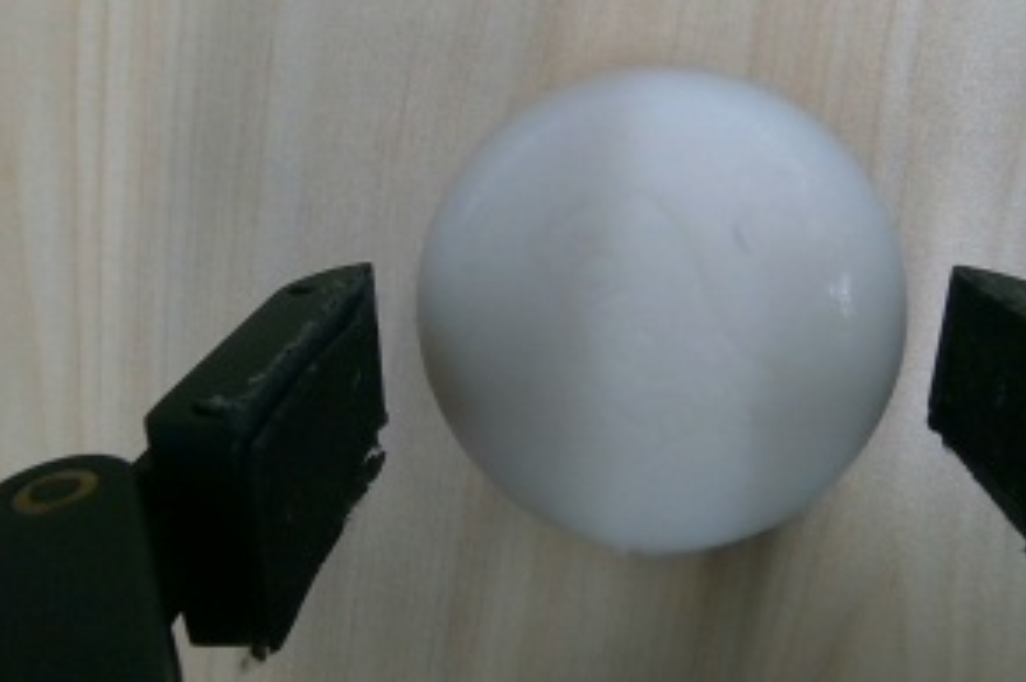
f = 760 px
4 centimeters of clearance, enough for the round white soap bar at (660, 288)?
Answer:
no
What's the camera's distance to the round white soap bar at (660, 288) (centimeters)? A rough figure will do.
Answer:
roughly 10 centimeters
